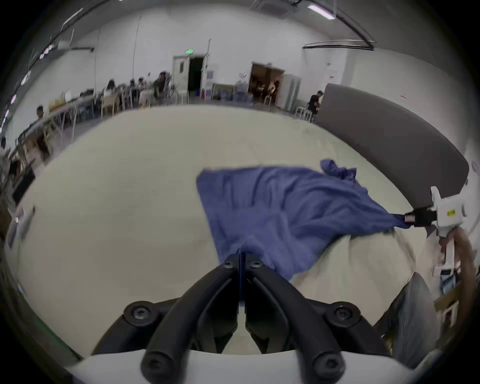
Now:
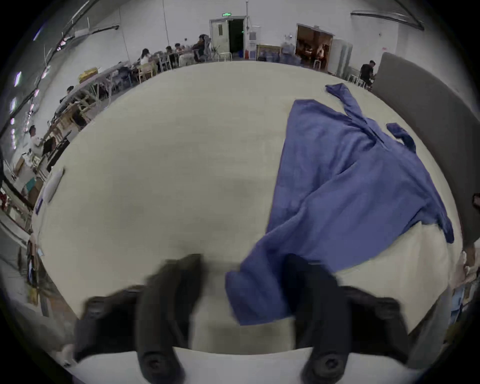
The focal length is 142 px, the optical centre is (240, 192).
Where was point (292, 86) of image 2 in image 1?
[234, 136]
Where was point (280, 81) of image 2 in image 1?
[225, 131]
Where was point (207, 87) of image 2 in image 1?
[160, 139]
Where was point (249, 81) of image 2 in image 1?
[197, 133]
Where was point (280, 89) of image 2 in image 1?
[223, 141]
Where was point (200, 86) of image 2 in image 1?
[154, 137]
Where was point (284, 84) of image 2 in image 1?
[227, 134]
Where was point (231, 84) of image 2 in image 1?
[180, 137]
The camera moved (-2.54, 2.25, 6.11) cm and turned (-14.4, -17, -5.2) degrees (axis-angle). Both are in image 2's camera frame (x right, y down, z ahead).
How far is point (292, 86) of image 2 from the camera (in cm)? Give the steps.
Same point in image 1: (234, 136)
Lens distortion: too large to triangulate
Estimated depth ≈ 36.5 cm
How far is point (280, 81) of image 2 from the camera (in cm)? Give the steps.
Same point in image 1: (225, 131)
Lens distortion: too large to triangulate
Estimated depth ≈ 39.3 cm
